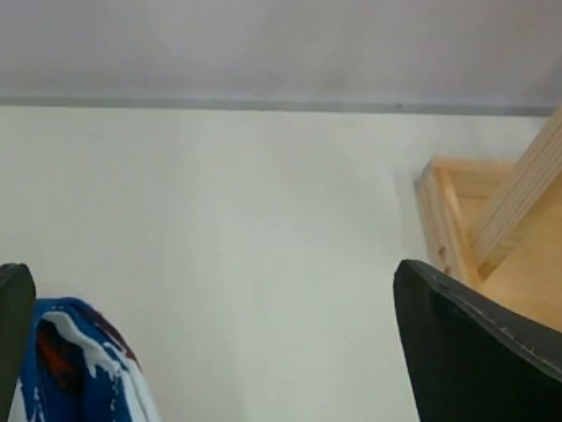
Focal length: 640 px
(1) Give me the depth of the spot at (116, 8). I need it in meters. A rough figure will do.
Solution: 0.63
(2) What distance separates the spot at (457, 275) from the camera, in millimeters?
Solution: 614
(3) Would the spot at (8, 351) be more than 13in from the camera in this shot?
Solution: No.
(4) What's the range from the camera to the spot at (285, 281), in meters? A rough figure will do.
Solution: 0.62
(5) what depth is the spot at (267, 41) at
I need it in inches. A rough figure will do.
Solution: 28
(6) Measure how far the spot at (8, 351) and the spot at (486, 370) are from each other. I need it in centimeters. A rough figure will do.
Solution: 9
